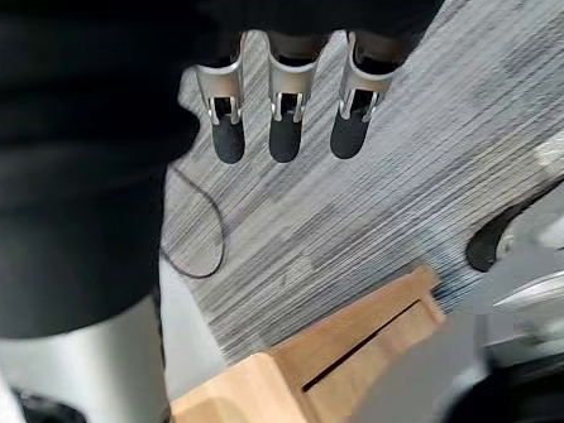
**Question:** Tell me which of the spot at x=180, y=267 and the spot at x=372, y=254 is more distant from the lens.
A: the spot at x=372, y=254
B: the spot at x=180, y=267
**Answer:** B

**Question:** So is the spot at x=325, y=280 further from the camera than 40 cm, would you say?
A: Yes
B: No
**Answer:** A

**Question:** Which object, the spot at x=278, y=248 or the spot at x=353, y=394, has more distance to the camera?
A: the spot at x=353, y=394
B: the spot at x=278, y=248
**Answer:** B

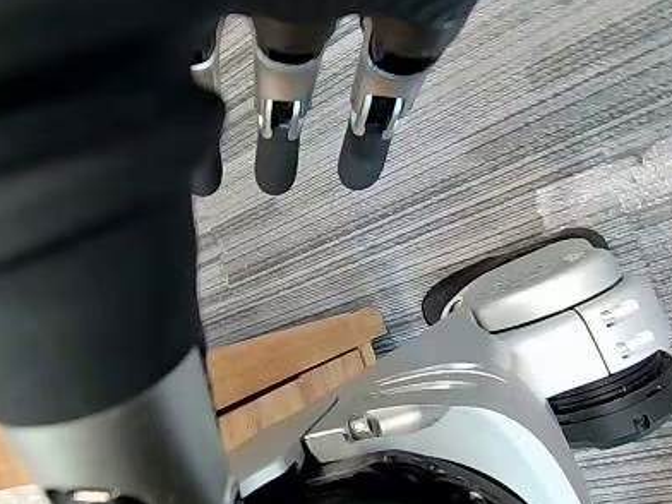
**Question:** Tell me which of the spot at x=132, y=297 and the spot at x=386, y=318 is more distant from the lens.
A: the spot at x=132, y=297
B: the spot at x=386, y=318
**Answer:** B

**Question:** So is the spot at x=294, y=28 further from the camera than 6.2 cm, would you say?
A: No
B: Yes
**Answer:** B

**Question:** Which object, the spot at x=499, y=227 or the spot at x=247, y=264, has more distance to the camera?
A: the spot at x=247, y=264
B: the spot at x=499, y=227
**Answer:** A

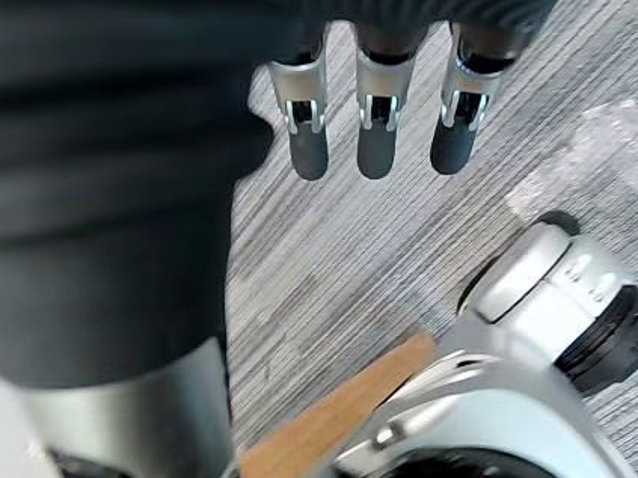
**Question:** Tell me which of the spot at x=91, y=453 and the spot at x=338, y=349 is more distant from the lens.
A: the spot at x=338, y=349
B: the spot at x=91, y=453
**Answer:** A

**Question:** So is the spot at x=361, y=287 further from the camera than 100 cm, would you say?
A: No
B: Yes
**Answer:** A

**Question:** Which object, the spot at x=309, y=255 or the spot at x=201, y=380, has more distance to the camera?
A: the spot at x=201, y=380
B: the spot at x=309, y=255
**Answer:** B

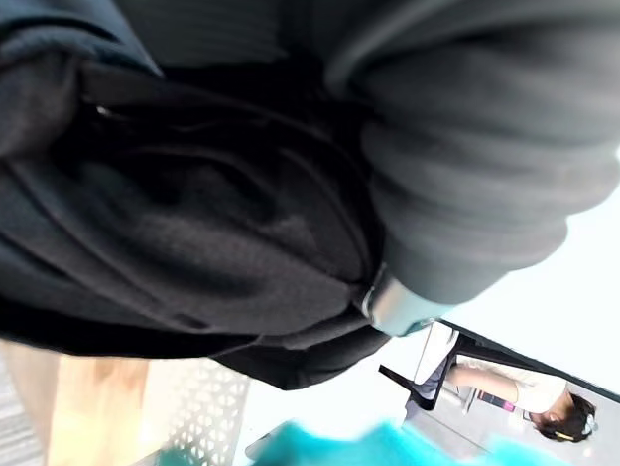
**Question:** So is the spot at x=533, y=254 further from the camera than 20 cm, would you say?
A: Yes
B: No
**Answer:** B

